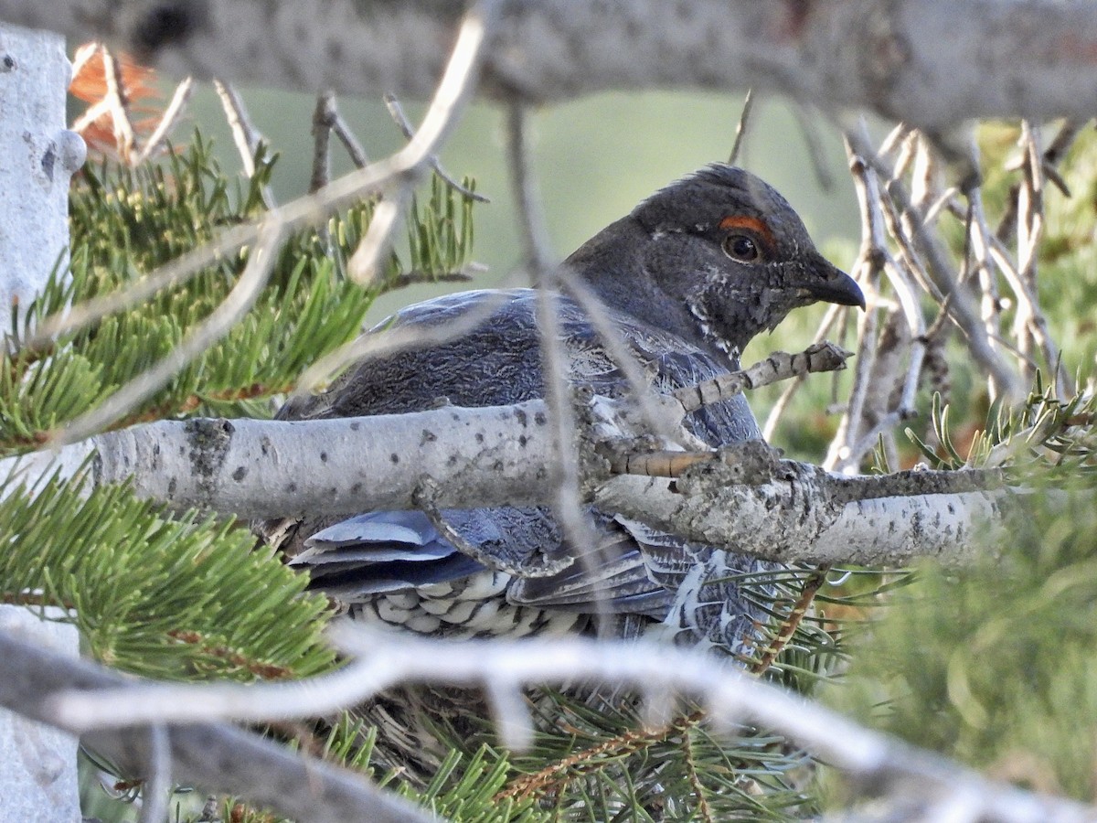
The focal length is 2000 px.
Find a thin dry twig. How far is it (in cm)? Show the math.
Position in the image: (550, 346)
Opposite edges: (516, 104), (599, 626)
Span in pixels = sqrt((599 - 516)**2 + (626 - 104)**2) = 529 px
True span ~ 18.0 cm
Depth = focal length * true span / span in pixels = 2000 * 18.0 / 529 = 68.1 cm
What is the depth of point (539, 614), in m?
1.011
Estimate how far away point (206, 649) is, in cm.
73.1
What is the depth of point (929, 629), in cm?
65.3
